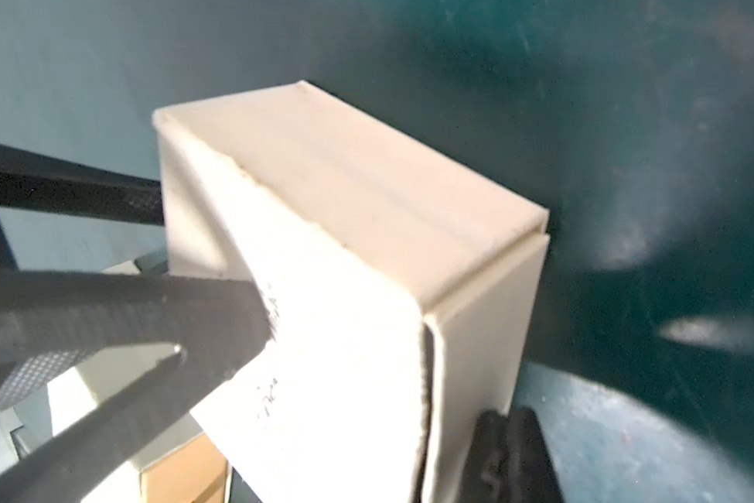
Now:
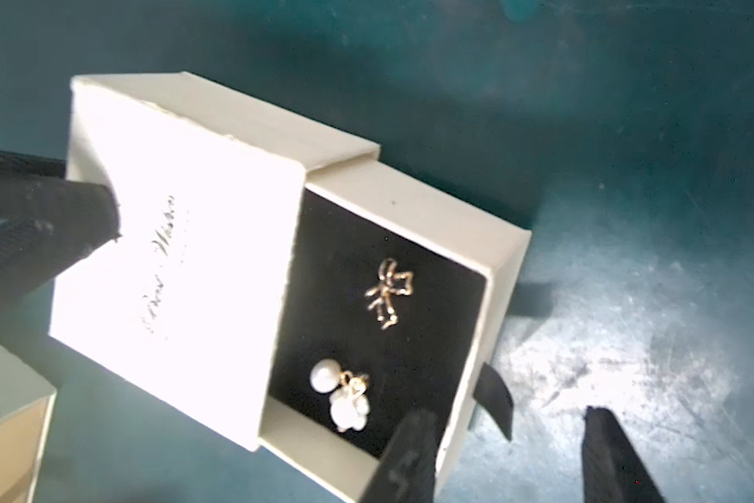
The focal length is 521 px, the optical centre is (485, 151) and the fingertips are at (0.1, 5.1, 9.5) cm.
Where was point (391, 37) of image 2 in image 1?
[624, 92]
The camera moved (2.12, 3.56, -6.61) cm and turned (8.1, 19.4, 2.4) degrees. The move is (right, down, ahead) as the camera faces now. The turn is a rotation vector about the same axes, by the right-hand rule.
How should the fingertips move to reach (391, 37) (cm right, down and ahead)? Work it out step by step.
In image 1: (624, 92)
Lens distortion: small
Corrected for the turn = (624, 92) rotated by (-8.1, -19.4, -2.4) degrees = (443, 165)
Disparity in y = 165 − 37 = 128 px
Pixels from centre = 165 − 151 = 14 px
Depth = (focal length × move down − pixels from centre × move ahead) / disparity = (521 × 3.56 − 14 × (-6.61)) / 128 = (1854.76 − (-92.54)) / 128 = 1947.3 / 128 = 15.2 cm
Right of the camera ≈ -2.7 cm
Down from the camera ≈ -3.1 cm
From the fingertips = (right, down, depth) − fingertips = (-2.7, -3.1, 15.2) − (0.1, 5.1, 9.5) = (-2.8, -8.2, 5.7) cm
Between the fingers? no
